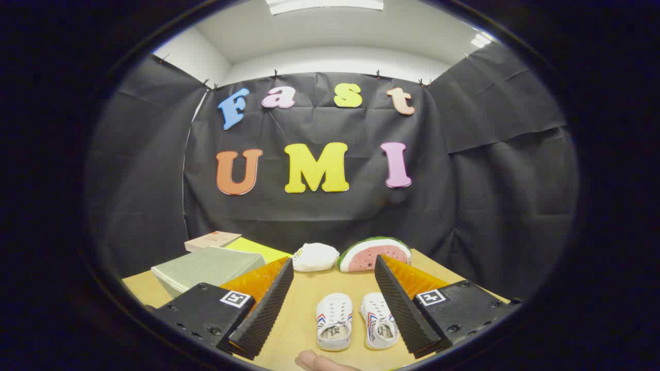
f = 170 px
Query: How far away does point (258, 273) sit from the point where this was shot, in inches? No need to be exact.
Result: 4 in.
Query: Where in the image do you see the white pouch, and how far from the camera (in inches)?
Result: (315, 256), 22 in
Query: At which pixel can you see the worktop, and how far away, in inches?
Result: (304, 293), 15 in
